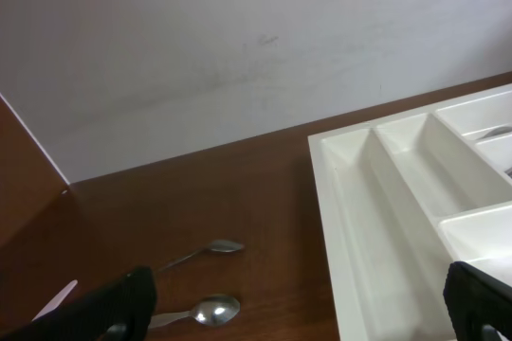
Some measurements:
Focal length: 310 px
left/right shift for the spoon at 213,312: Left 8.2 cm
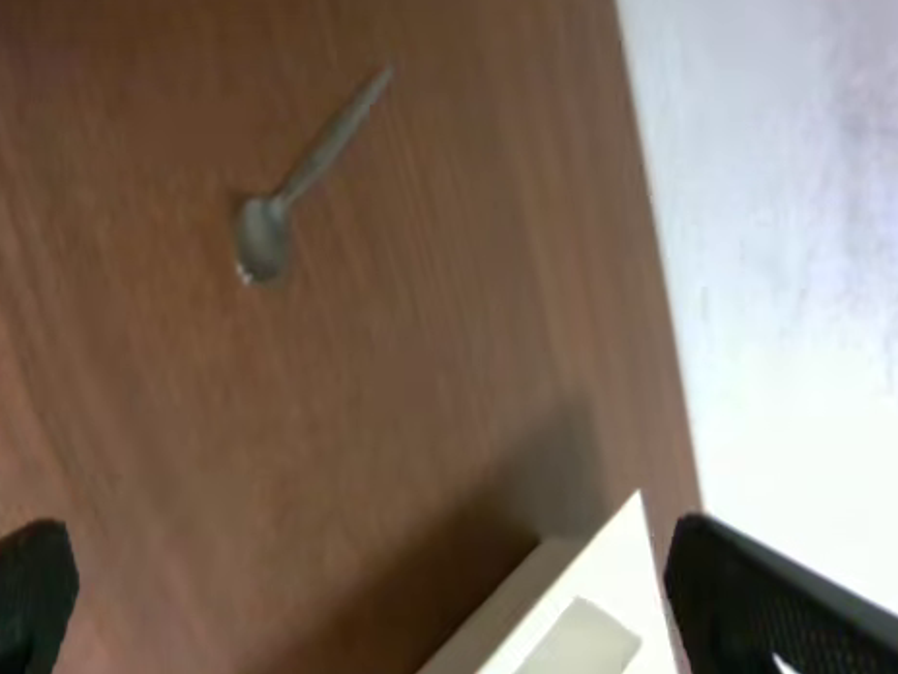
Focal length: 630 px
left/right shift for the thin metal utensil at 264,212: Left 4.4 cm
